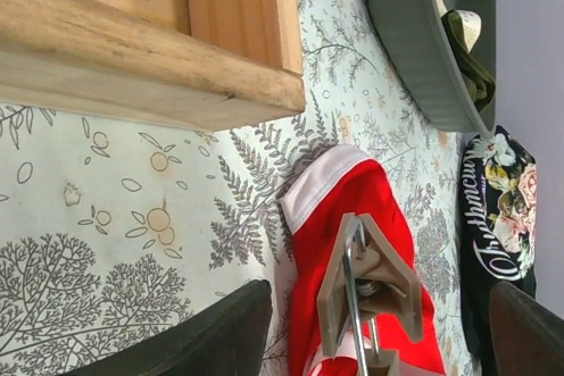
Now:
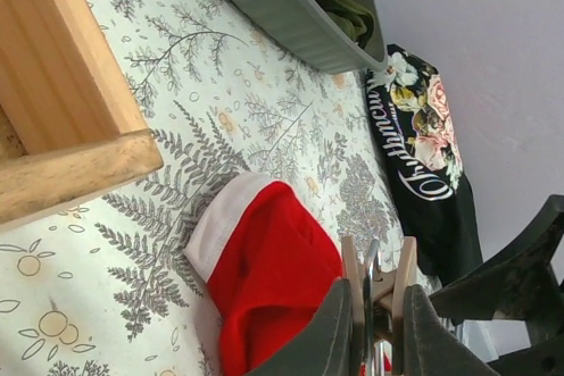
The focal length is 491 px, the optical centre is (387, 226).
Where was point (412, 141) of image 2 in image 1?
[493, 217]
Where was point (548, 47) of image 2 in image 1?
out of view
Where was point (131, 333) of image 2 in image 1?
[213, 262]
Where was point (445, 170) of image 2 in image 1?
[517, 256]
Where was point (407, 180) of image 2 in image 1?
[480, 251]
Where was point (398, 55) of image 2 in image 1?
[502, 136]
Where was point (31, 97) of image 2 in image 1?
[218, 22]
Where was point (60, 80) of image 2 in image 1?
[250, 12]
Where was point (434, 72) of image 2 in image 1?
[532, 161]
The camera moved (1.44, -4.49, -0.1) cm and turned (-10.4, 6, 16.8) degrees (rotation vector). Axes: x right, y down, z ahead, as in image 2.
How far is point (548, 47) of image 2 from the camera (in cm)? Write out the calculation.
In image 1: out of view, so can't triangulate
Depth by eye ≈ 68.5 cm
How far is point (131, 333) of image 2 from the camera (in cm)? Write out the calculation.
In image 1: (213, 262)
Lens distortion: small
With the camera's turn undone = (213, 262) rotated by (10.4, -6, -16.8) degrees = (160, 232)
Disparity in y = 232 − 333 = -101 px
Pixels from centre = 232 − 226 = 6 px
Depth = (focal length × move down − pixels from centre × move ahead) / disparity = (491 × (-4.49) − 6 × (-0.1)) / (-101) = (-2204.59 − (-0.6)) / (-101) = -2203.99 / (-101) = 21.8 cm
